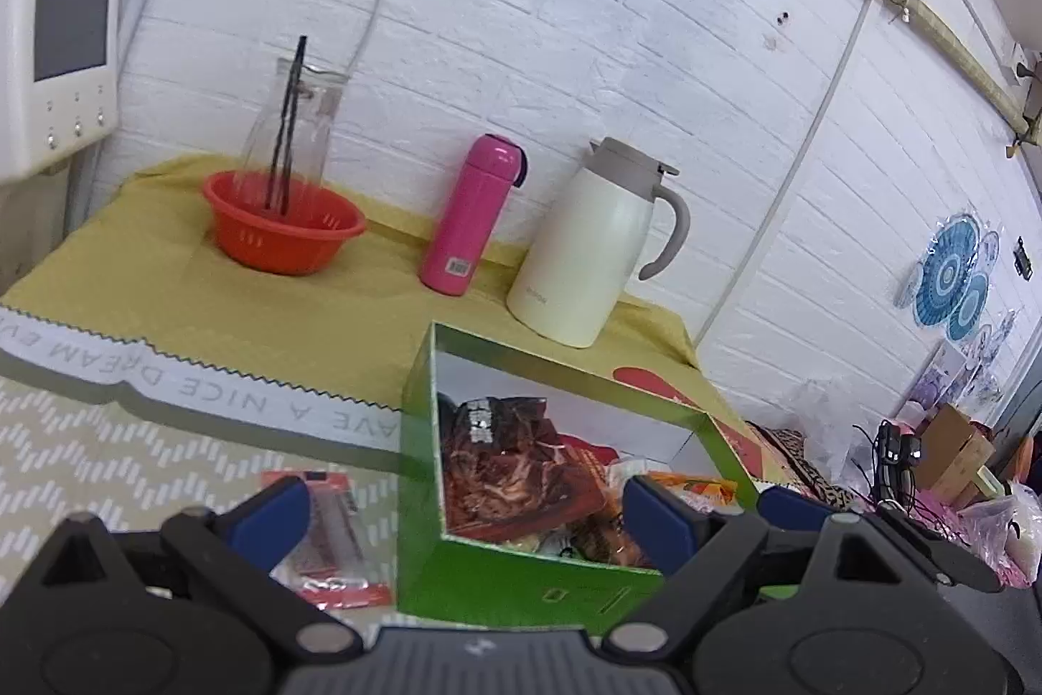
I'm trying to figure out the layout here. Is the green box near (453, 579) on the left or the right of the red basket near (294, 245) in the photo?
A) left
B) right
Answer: B
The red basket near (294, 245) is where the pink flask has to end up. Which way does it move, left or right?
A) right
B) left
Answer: B
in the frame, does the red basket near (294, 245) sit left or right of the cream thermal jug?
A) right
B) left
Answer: B
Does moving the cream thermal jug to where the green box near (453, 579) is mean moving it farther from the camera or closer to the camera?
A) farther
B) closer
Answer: B
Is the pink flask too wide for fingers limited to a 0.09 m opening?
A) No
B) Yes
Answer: A
